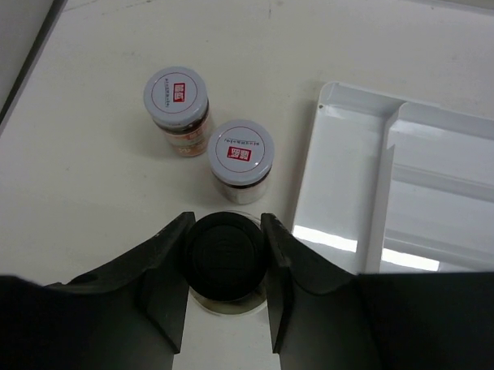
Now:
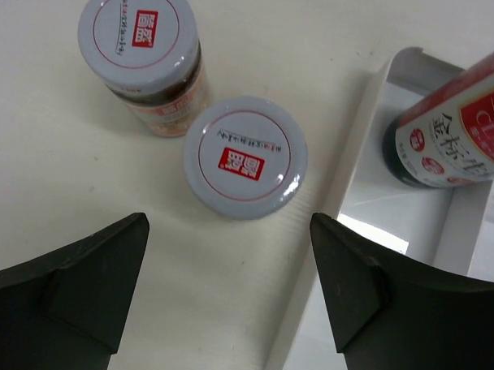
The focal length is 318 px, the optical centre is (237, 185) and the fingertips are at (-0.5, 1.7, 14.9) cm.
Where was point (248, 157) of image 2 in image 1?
[242, 150]
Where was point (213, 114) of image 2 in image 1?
[221, 130]
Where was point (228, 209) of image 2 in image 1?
[235, 178]
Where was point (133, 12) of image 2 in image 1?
[172, 85]
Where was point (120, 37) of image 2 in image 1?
[166, 98]
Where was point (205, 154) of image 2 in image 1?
[219, 151]
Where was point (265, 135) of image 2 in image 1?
[250, 138]
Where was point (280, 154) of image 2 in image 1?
[259, 146]
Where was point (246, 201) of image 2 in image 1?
[244, 172]
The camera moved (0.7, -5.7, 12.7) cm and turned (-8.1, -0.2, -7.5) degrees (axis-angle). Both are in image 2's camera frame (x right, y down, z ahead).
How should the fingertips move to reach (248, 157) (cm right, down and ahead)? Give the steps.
Match in image 1: (242, 150)
Lens distortion: small
With the camera's turn undone = (242, 150) rotated by (8.1, 0.2, 7.5) degrees = (251, 105)
Parallax in y = 105 - 157 = -52 px
Pixels from centre = 105 - 185 = -80 px
Depth = (focal length * move down - pixels from centre * move ahead) / parallax = (318 * (-5.7) - (-80) * 12.7) / (-52) = (-1812.6 - (-1016)) / (-52) = -796.6 / (-52) = 15.3 cm
Right of the camera = (x - centre x) * depth / focal length = (248 - 237) * 15.3 / 318 = 0.5 cm
Down from the camera = (y - centre y) * depth / focal length = (157 - 185) * 15.3 / 318 = -1.3 cm
Offset = (right, down, depth) - fingertips = (0.5, -1.3, 15.3) - (-0.5, 1.7, 14.9) = (1.0, -3.0, 0.4) cm
Would closing now pinch that exact spot? no
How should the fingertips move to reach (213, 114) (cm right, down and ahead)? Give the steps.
Match in image 1: (221, 130)
Lens distortion: small
With the camera's turn undone = (221, 130) rotated by (8.1, 0.2, 7.5) degrees = (232, 81)
Parallax in y = 81 - 114 = -33 px
Pixels from centre = 81 - 185 = -104 px
Depth = (focal length * move down - pixels from centre * move ahead) / parallax = (318 * (-5.7) - (-104) * 12.7) / (-33) = (-1812.6 - (-1320.8)) / (-33) = -491.8 / (-33) = 14.9 cm
Right of the camera = (x - centre x) * depth / focal length = (213 - 237) * 14.9 / 318 = -1.1 cm
Down from the camera = (y - centre y) * depth / focal length = (114 - 185) * 14.9 / 318 = -3.3 cm
Offset = (right, down, depth) - fingertips = (-1.1, -3.3, 14.9) - (-0.5, 1.7, 14.9) = (-0.6, -5.0, 0.0) cm
Would closing now pinch that exact spot? no
